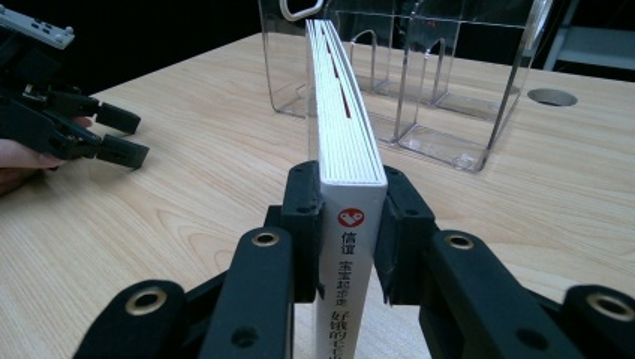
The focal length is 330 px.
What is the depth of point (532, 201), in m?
0.247
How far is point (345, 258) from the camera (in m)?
0.091
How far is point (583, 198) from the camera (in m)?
0.246
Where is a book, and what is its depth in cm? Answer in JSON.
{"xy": [340, 112], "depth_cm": 11.2}
